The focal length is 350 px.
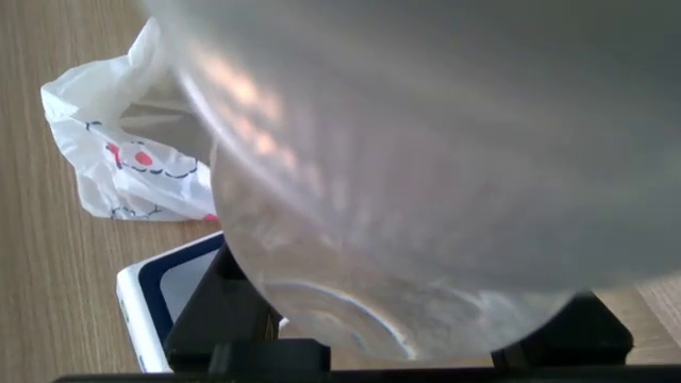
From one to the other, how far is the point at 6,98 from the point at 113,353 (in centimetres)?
27.0

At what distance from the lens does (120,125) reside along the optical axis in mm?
331

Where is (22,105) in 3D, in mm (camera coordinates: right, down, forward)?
(-312, -84, 338)

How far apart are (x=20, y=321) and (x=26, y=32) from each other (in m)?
0.316

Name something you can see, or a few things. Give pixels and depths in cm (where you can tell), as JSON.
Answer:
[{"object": "bottle", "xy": [427, 160]}, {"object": "scanner", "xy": [160, 298], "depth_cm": 25.6}]

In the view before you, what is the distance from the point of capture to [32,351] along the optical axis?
9.99 inches

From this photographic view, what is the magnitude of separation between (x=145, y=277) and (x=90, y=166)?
4.73 inches

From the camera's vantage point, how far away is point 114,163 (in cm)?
29.7

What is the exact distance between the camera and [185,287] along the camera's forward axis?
0.265 m

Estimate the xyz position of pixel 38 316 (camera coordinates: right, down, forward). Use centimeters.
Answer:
(-23.2, 9.7, 26.5)

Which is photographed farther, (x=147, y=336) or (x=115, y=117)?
(x=115, y=117)

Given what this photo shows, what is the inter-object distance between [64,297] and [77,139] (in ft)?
0.426

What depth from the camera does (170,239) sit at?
0.333 metres

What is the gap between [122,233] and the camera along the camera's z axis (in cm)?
31.8

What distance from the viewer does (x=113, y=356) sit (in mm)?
272

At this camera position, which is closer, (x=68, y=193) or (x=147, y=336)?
(x=147, y=336)

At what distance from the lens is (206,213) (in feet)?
1.025
